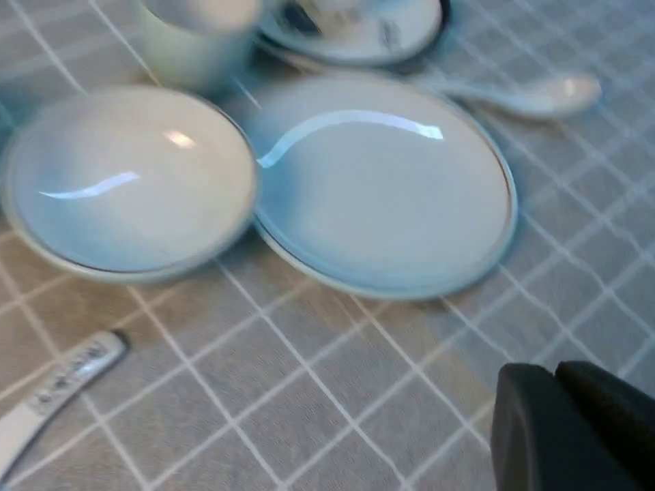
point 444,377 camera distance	13.5 inches
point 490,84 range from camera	19.5 inches
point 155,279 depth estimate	12.4 inches
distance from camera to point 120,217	13.9 inches
